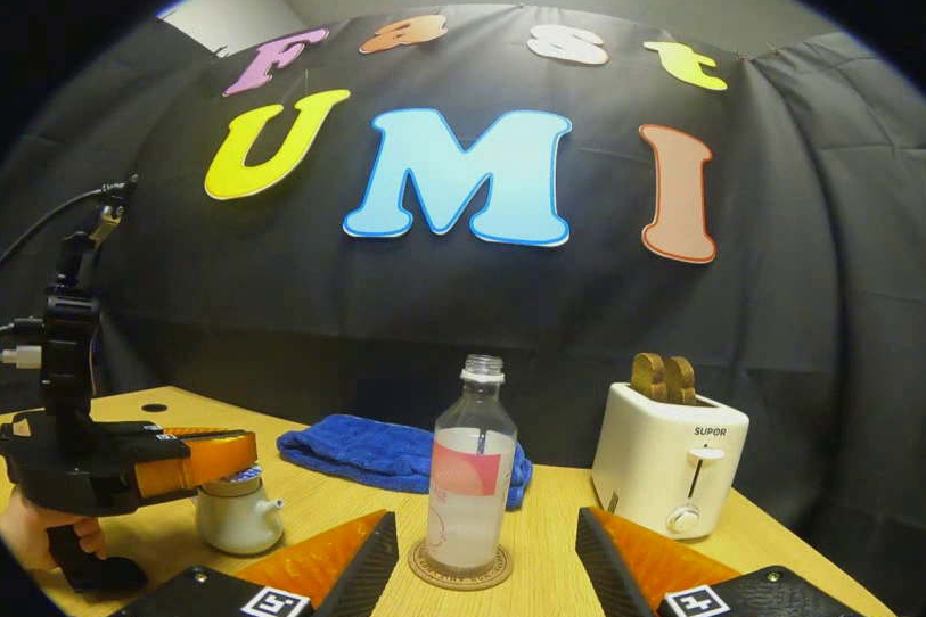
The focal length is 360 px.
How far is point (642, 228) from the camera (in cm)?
50.9
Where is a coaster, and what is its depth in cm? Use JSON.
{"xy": [461, 583], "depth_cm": 23.6}
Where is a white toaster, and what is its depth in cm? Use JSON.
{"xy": [669, 450], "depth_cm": 28.7}
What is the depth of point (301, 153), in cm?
48.4
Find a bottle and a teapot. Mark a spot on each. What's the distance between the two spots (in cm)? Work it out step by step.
Bottle: at (476, 433), depth ≈ 22.4 cm
Teapot: at (238, 520), depth ≈ 20.5 cm
Offset across the image ≈ 20.6 cm
Depth offset = 22.4 - 20.5 = 1.9 cm
Total distance = sqrt(offset across the image^2 + depth offset^2) = sqrt(20.6^2 + 1.9^2) = 20.7 cm
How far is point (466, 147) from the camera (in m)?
0.50
